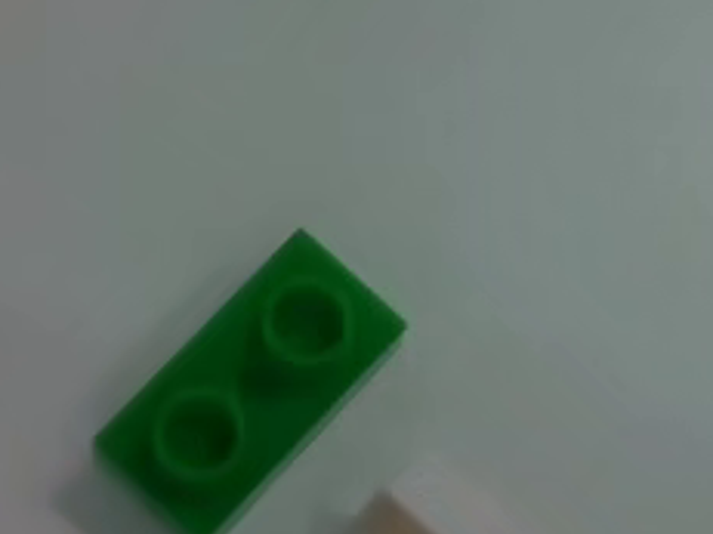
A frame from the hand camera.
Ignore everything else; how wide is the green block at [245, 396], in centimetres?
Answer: 1.5 centimetres, roughly.
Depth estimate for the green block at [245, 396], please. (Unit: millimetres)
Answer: The depth is 185 millimetres.
